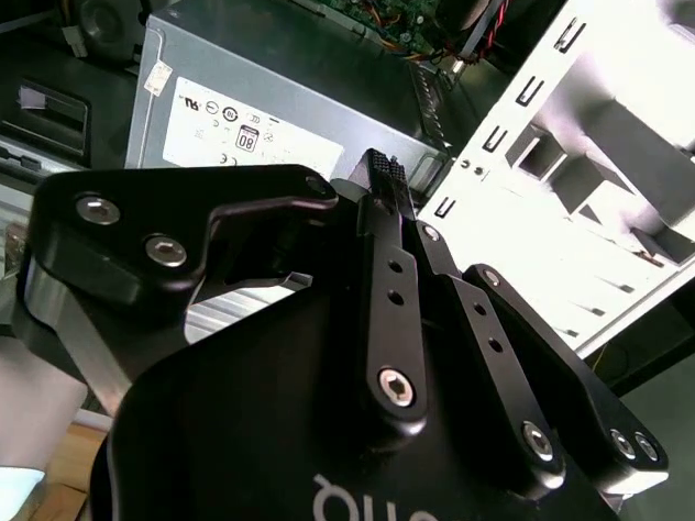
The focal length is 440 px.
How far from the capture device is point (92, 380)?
74 mm

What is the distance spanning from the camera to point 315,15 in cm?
29.9

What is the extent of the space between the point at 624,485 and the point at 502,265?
37.5cm

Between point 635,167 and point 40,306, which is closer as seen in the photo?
point 40,306

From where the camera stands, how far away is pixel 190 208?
0.087 meters

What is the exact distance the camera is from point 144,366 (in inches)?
2.73

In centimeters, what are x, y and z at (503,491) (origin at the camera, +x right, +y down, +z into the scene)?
(2.6, 3.8, 7.2)

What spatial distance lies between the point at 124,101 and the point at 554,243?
39.2 centimetres

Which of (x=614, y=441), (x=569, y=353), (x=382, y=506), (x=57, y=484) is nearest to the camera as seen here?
(x=382, y=506)

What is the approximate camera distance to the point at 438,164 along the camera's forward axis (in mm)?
205

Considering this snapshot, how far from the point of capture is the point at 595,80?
32.3cm

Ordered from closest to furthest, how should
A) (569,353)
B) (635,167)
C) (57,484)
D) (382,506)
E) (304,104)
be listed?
(382,506)
(569,353)
(304,104)
(635,167)
(57,484)

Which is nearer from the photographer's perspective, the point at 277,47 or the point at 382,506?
the point at 382,506

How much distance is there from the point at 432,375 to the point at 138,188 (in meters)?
0.069

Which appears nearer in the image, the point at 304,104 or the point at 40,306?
the point at 40,306

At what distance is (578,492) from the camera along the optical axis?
8.0 centimetres

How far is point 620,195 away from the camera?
0.379 m

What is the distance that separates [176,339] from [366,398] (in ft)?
0.117

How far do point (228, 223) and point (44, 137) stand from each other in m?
0.171

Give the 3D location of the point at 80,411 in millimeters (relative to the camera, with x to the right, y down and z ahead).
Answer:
(-598, 339, 966)

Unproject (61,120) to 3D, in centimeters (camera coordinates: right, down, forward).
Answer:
(-13.6, -6.6, 20.3)

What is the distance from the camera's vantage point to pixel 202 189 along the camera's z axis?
0.308 ft
